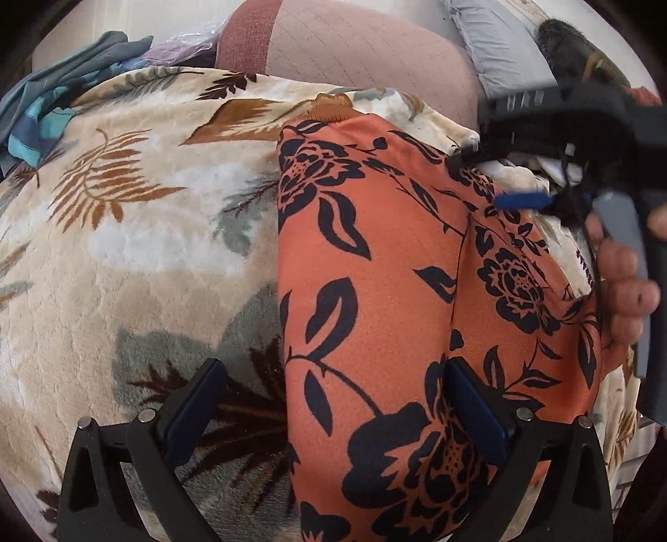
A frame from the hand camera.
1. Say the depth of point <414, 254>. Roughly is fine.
0.10 meters
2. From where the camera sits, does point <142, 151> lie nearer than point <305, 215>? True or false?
false
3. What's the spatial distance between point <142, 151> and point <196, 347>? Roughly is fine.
0.19 meters
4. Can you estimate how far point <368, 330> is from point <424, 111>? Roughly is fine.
0.37 meters
